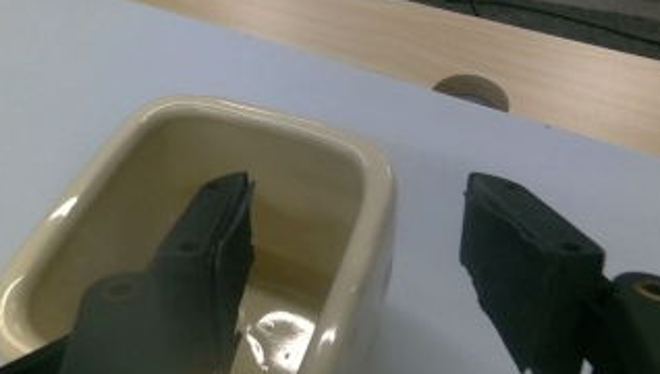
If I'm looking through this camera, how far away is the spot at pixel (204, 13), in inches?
roughly 13.6 in
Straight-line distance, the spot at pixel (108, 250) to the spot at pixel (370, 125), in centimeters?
roughly 16.0 cm
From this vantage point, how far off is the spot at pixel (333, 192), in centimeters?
roughly 15.2 cm
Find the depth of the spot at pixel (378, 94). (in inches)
roughly 10.4 in
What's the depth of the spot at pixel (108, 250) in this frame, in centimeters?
roughly 13.0 cm
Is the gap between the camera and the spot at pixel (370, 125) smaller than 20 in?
yes
